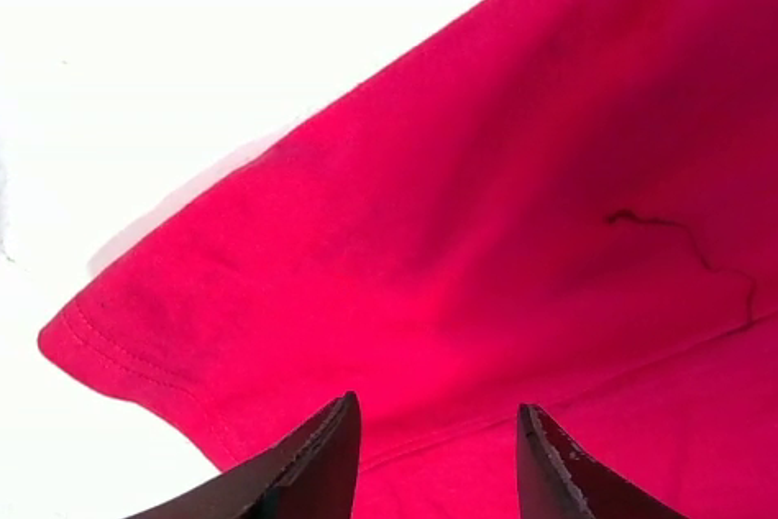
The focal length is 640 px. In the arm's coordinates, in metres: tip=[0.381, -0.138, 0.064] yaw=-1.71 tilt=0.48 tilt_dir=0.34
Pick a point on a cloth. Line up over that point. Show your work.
Cloth: pixel (667, 202)
Spot straight below the gripper: (484, 326)
Offset right in the picture ≈ 0.048 m
Offset up in the picture ≈ 0.041 m
Picture right, in the arm's axes = (cos(yaw), sin(yaw)) = (cos(-1.71), sin(-1.71)) = (-0.139, -0.990)
Picture up, in the arm's axes = (-sin(yaw), cos(yaw)) = (0.990, -0.139)
Move = offset right · picture right + offset up · picture up = 0.048 · (-0.139, -0.990) + 0.041 · (0.990, -0.139) = (0.034, -0.053) m
New position = tip + move = (0.381, -0.138) + (0.034, -0.053) = (0.415, -0.191) m
Distance to move = √(0.034² + (-0.053)²) = 0.063 m
Lined up to begin with (within 0.02 m)? 0.063 ≥ 0.02, so no
